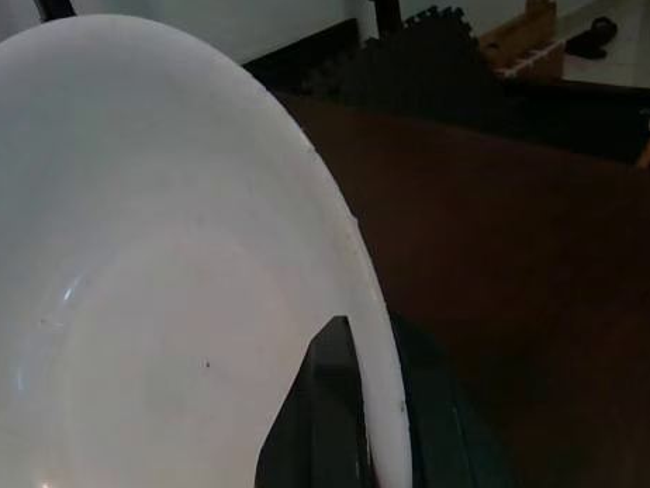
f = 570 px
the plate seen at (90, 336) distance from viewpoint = 14.6 centimeters.
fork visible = No.
